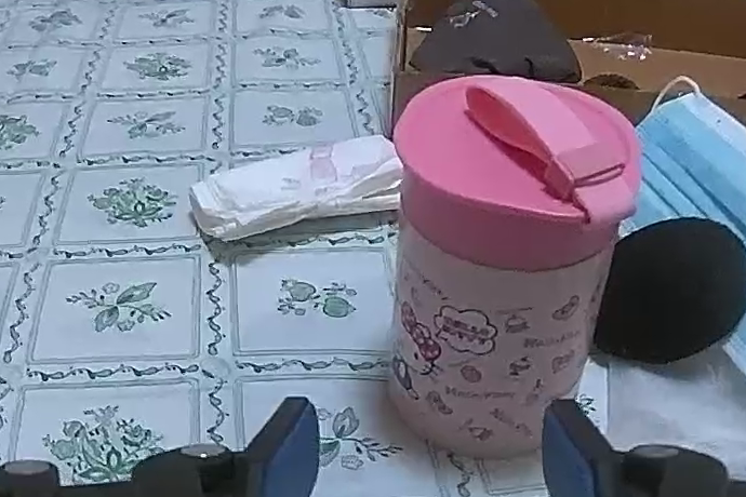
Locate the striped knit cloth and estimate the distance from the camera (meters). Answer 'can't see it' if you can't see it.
can't see it

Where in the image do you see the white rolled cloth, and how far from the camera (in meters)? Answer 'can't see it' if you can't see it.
(300, 195), 0.43 metres

